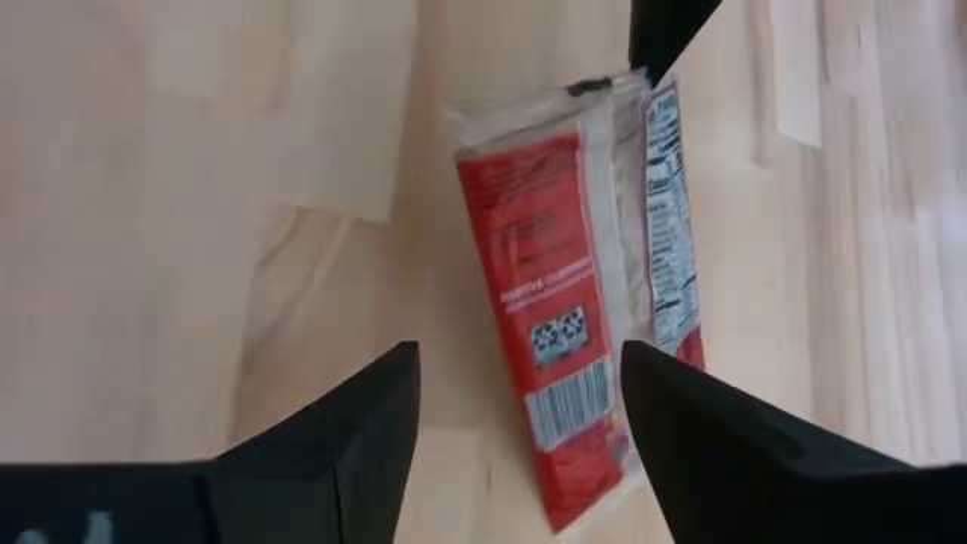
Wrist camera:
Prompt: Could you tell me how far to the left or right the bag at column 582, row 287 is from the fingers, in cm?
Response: Approximately 2.7cm right.

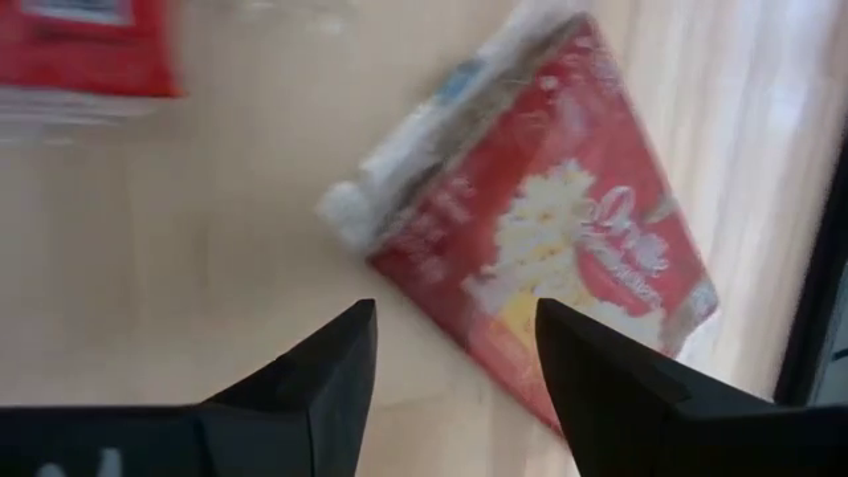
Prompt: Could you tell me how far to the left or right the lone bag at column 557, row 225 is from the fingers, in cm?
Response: Approximately 3.5cm right.

